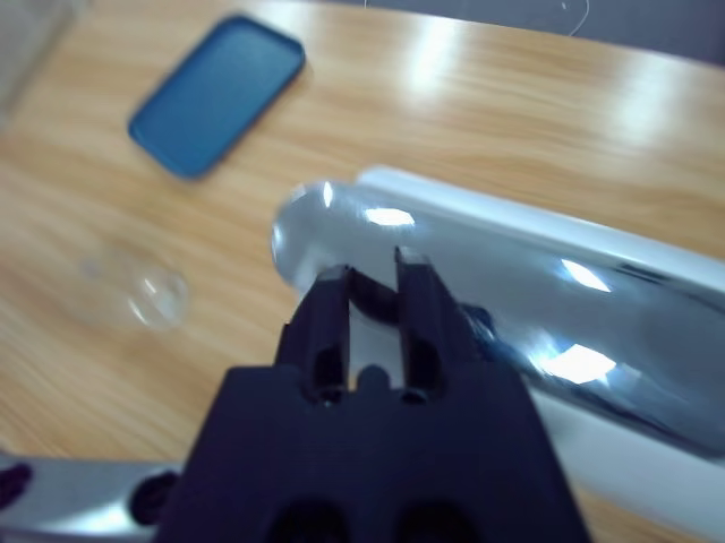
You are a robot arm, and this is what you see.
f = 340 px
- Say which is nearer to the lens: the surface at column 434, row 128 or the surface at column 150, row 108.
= surface at column 434, row 128
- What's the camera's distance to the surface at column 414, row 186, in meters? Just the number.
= 0.134
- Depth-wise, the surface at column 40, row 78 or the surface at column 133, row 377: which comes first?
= surface at column 133, row 377
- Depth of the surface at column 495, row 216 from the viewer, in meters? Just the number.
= 0.122
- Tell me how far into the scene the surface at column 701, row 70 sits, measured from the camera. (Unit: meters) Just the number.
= 0.336
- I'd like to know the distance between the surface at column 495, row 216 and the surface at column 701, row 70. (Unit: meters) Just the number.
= 0.424
